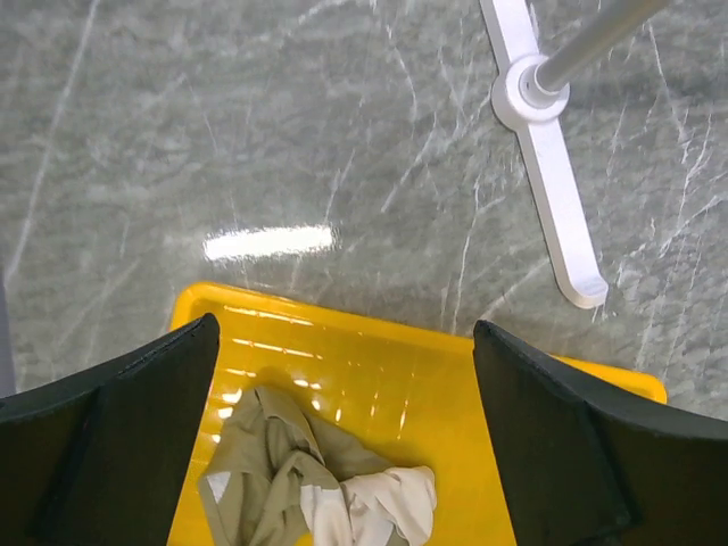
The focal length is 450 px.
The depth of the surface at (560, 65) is 313 mm.
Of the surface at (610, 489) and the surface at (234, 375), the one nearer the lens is the surface at (610, 489).
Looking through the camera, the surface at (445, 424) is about 383 mm away.
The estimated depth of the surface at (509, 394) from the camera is 114 mm.
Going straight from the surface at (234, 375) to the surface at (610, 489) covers 334 mm.
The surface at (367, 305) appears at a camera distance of 379 mm.
